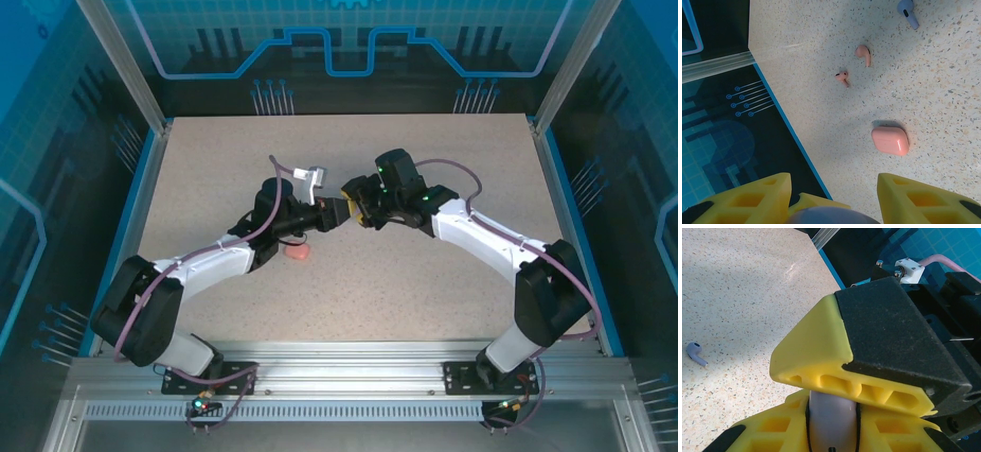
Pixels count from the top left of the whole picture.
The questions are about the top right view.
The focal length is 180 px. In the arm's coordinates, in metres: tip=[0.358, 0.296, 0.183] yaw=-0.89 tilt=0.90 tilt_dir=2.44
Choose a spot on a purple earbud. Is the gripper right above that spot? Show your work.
Purple earbud: at (908, 11)
Spot straight below the gripper: (967, 85)
Error right in the picture ≈ -0.070 m
Error up in the picture ≈ 0.061 m
Picture right, in the arm's axes = (cos(yaw), sin(yaw)) = (cos(-0.89), sin(-0.89)) = (0.629, -0.777)
Picture up, in the arm's axes = (-sin(yaw), cos(yaw)) = (0.777, 0.629)
Move = error right * picture right + error up * picture up = -0.070 * (0.629, -0.777) + 0.061 * (0.777, 0.629) = (0.003, 0.093) m
Goal = tip + move = (0.358, 0.296) + (0.003, 0.093) = (0.361, 0.389) m
Length of the move = sqrt(0.003^2 + 0.093^2) = 0.093 m
Lined up (within 0.02 m)? 0.093 >= 0.02, so no
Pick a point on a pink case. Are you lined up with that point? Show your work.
Pink case: at (890, 140)
Spot straight below the gripper: (967, 85)
Error right in the picture ≈ -0.057 m
Error up in the picture ≈ -0.103 m
Picture right, in the arm's axes = (cos(yaw), sin(yaw)) = (cos(-0.89), sin(-0.89)) = (0.629, -0.777)
Picture up, in the arm's axes = (-sin(yaw), cos(yaw)) = (0.777, 0.629)
Move = error right * picture right + error up * picture up = -0.057 * (0.629, -0.777) + (-0.103) * (0.777, 0.629) = (-0.116, -0.020) m
Goal = tip + move = (0.358, 0.296) + (-0.116, -0.020) = (0.242, 0.276) m
Length of the move = sqrt((-0.116)^2 + (-0.020)^2) = 0.118 m
Lined up (within 0.02 m)? 0.118 >= 0.02, so no
